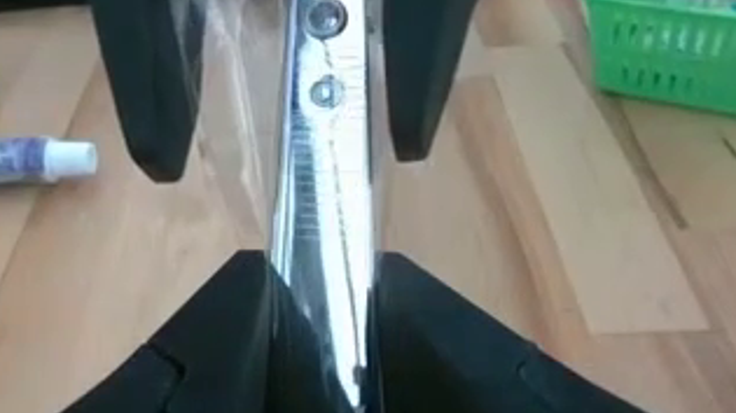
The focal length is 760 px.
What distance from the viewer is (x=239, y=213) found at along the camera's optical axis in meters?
0.335

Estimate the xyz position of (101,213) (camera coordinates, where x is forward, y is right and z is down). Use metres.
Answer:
(0.338, -0.123, 0.003)

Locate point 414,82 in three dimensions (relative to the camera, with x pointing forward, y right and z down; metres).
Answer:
(0.094, 0.005, -0.015)

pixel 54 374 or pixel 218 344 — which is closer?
pixel 218 344

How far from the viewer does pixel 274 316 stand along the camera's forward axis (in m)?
0.097

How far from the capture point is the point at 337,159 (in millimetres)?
106

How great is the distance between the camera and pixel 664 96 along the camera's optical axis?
1.263 ft

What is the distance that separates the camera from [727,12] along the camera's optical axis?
35.0 cm

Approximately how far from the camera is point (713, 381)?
0.270 m

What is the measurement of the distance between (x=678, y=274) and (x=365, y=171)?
0.768 feet

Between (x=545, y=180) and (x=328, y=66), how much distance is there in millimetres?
254

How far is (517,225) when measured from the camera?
0.328m

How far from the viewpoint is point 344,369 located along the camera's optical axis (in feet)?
0.311

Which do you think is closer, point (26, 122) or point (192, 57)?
point (192, 57)

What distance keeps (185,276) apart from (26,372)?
0.071 m

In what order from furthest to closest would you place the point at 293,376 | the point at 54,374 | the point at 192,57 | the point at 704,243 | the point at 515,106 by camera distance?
the point at 515,106 → the point at 704,243 → the point at 54,374 → the point at 192,57 → the point at 293,376

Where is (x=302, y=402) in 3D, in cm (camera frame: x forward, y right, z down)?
(9.3, -0.8, 2.4)

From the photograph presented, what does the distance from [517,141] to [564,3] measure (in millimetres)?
150

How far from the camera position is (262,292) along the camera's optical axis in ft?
0.299

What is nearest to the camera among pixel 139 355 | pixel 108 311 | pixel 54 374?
pixel 139 355

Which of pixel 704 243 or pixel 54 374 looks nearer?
pixel 54 374

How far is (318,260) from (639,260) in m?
0.239

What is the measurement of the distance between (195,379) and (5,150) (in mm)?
316
